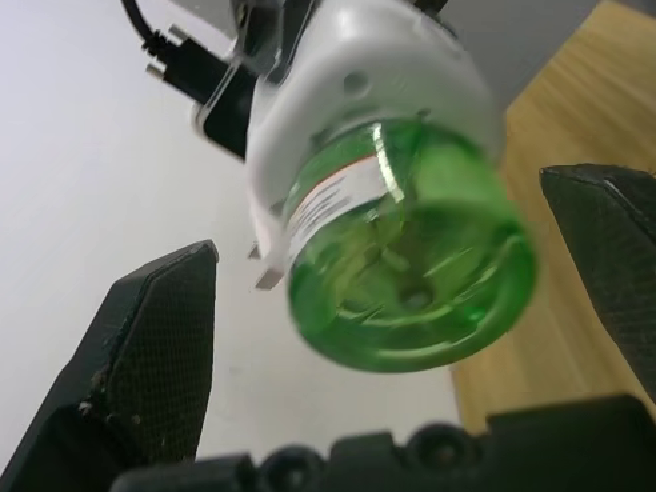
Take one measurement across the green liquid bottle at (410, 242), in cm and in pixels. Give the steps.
Physical size ~ 5.0 cm
Endpoints: (406, 121), (415, 370)
Size in pixels = sqrt((415 - 406)**2 + (370 - 121)**2) = 249 px
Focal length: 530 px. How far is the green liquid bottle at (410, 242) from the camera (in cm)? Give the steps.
Distance from the camera = focal length * physical size / size in pixels = 530 * 5.0 / 249 = 10.6 cm
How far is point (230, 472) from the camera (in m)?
0.06
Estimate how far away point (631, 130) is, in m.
0.41
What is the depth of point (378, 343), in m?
0.10
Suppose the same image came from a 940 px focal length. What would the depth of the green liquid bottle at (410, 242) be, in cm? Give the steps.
Distance from the camera = focal length * physical size / size in pixels = 940 * 5.0 / 249 = 18.9 cm
